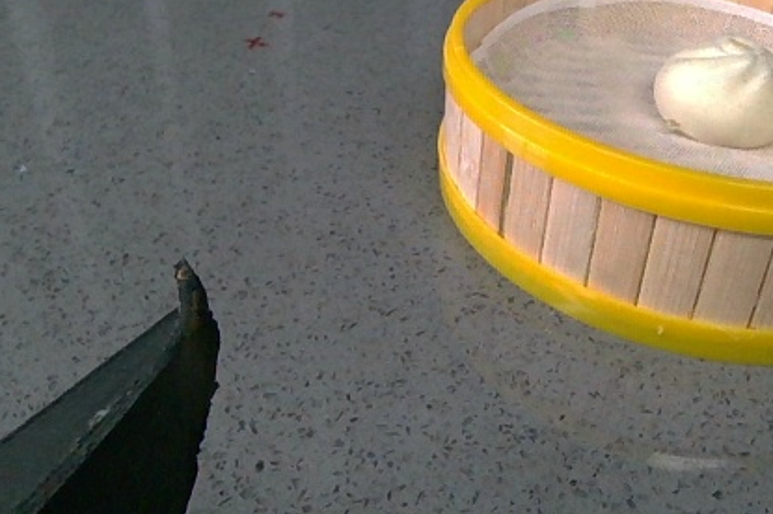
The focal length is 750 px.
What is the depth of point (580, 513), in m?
0.194
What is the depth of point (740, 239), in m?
0.218
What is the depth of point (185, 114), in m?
0.367
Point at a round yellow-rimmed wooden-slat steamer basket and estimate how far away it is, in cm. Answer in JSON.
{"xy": [684, 259], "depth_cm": 22.6}
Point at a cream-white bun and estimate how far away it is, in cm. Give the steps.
Pixel: (725, 92)
Edges: (725, 38), (725, 146)
Apparent size = 146 − 38 = 108 px
True size ≈ 4.5 cm
Depth = focal length × true size / apparent size = 750 × 4.5 / 108 = 31.2 cm
